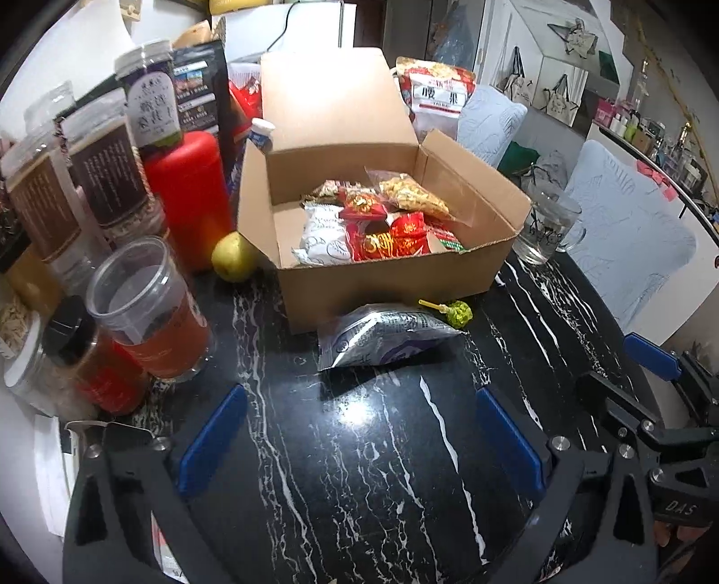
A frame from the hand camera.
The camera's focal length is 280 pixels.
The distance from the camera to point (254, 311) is 27.0 centimetres.
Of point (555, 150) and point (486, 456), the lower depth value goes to point (486, 456).
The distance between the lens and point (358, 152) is 36.1 centimetres.
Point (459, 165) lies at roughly 31.0 centimetres from the camera.
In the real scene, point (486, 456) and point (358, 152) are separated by 40.7 centimetres, point to point.
